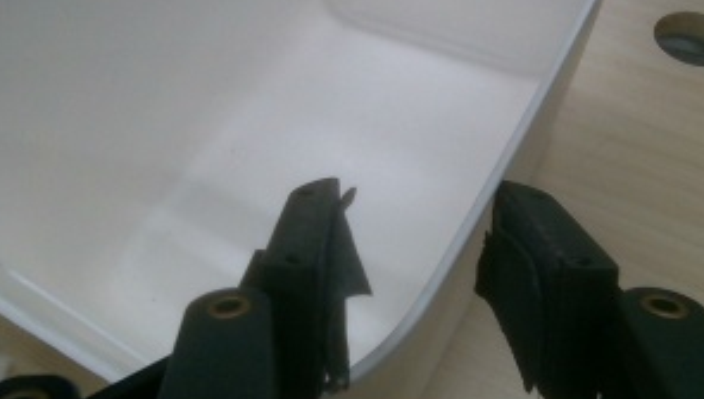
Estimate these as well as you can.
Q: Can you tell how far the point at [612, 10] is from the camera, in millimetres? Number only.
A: 322
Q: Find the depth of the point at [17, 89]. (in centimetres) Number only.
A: 20.7
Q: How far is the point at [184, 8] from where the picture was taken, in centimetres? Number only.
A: 25.7
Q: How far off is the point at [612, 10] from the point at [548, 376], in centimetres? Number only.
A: 31.9
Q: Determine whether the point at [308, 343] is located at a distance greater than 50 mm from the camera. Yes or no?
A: yes
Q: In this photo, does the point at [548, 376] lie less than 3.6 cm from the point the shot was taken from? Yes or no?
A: no
